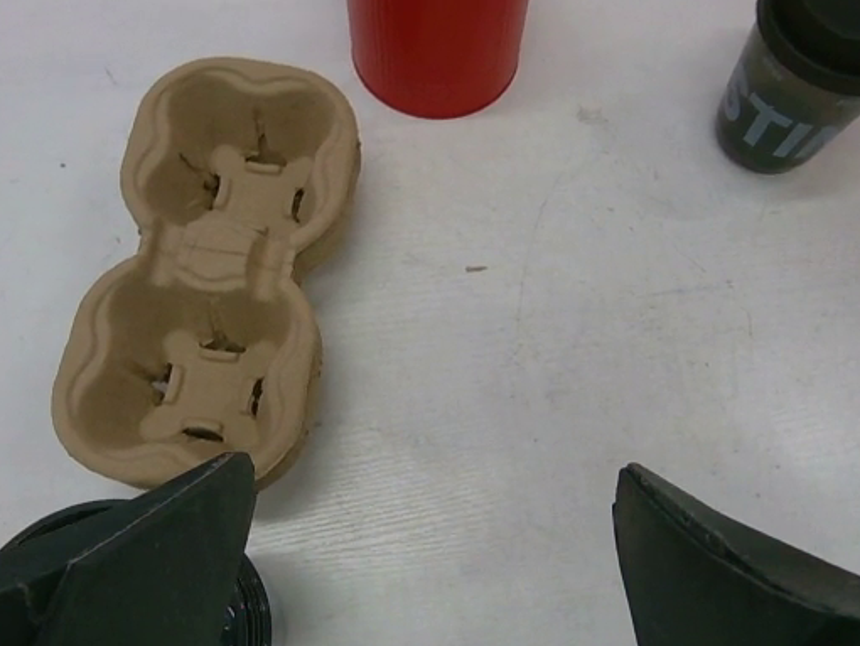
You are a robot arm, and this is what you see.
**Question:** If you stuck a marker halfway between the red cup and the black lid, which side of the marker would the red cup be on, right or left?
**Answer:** Left.

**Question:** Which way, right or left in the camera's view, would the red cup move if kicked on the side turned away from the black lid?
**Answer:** Right.

